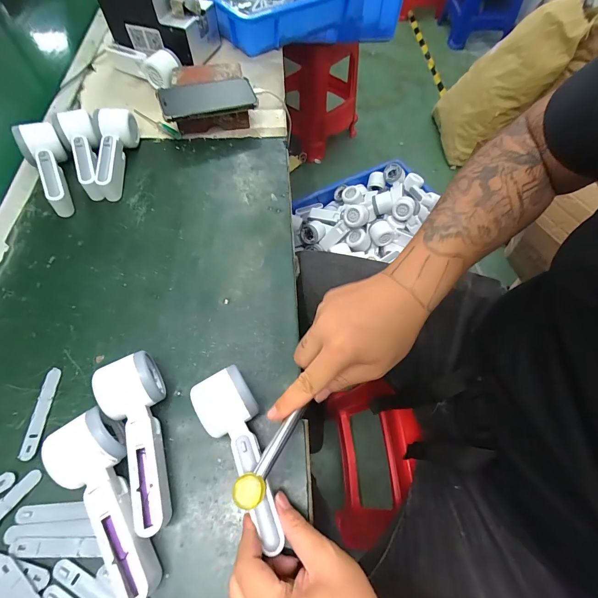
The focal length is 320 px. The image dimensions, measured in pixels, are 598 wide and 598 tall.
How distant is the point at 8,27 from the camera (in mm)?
1308

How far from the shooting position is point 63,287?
0.431 metres

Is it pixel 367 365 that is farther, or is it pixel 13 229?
pixel 13 229

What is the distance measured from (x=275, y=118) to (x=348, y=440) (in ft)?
2.529

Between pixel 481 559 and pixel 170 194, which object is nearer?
pixel 481 559

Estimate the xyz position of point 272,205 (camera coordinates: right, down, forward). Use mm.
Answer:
(-42, -149, 513)

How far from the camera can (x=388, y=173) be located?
40.80 inches

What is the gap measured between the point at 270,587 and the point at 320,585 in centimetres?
3.8

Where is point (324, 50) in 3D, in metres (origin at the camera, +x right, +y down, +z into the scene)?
(0.101, -0.987, 1.281)

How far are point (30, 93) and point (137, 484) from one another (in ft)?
6.587

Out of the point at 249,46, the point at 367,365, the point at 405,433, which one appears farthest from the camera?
the point at 249,46

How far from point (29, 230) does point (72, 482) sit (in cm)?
36.4

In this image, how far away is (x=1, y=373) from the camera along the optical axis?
374 millimetres

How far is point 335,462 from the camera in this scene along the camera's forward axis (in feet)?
3.245

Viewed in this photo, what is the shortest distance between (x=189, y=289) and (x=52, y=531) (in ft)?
0.921

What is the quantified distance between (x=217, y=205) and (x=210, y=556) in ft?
1.441

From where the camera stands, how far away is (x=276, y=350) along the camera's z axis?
1.316 ft

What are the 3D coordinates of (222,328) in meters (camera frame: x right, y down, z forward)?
(-0.098, 0.037, 0.412)

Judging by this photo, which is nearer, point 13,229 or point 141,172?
point 13,229

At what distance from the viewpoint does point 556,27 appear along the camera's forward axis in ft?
3.779

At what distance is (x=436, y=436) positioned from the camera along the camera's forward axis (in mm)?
398

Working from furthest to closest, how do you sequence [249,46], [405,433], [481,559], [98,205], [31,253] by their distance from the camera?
[249,46] → [405,433] → [98,205] → [31,253] → [481,559]

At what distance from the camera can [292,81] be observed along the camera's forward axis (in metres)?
1.518
